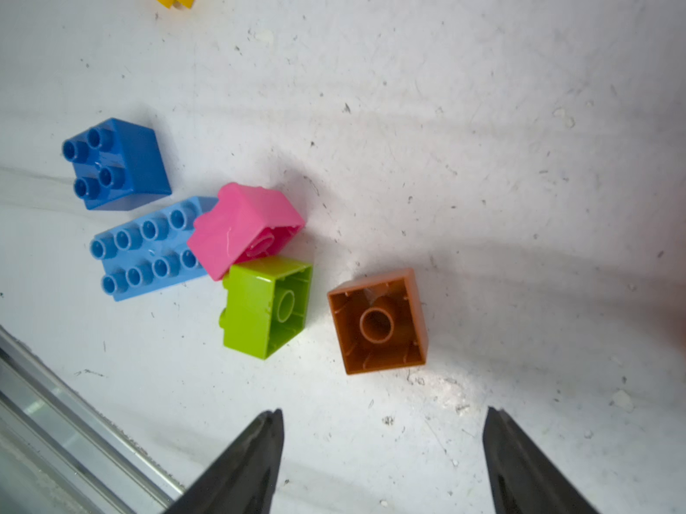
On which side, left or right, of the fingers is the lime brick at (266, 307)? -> left
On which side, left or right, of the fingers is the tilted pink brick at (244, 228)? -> left
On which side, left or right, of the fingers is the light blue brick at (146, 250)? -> left
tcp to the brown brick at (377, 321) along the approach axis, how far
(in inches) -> 1.3 inches
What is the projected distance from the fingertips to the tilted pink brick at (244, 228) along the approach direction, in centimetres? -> 3.8 centimetres
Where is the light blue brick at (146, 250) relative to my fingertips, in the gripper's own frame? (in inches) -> left 4.3 inches / up 1.3 inches / forward 2.2 inches
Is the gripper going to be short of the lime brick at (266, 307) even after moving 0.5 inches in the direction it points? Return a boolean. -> true
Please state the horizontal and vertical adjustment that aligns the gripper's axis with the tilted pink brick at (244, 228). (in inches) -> left 2.0 inches / up 2.0 inches
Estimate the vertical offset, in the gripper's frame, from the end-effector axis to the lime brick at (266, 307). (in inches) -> up 1.0 inches
